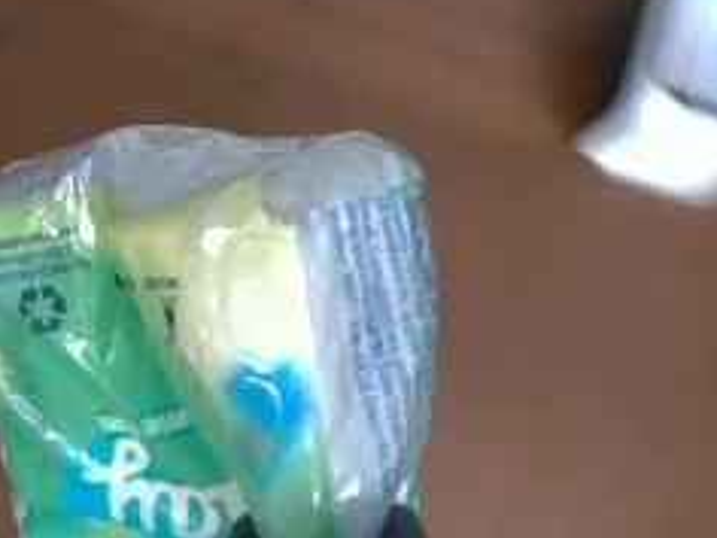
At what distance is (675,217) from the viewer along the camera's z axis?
0.623 metres

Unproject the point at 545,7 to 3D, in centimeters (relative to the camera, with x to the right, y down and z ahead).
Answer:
(11.6, -16.3, 60.9)

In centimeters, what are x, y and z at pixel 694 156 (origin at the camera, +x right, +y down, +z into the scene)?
(19.5, -6.6, 57.5)

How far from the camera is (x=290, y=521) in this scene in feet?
0.291

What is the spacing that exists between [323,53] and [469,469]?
0.240 meters

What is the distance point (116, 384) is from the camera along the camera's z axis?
0.118 m

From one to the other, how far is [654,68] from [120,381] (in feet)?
1.593

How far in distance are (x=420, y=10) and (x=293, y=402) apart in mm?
510

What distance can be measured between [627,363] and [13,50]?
1.257 feet

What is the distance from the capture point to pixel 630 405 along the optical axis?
23.07 inches

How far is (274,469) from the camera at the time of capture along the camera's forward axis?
9.0 centimetres

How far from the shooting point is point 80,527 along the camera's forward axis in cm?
12.2

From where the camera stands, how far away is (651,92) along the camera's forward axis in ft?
1.786

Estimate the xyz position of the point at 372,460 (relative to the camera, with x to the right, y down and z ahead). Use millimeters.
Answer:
(1, 18, 93)

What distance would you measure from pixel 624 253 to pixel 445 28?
0.570 feet

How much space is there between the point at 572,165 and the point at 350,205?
523 millimetres

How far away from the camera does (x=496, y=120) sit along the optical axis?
22.86 inches

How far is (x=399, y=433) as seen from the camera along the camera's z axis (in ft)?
0.315
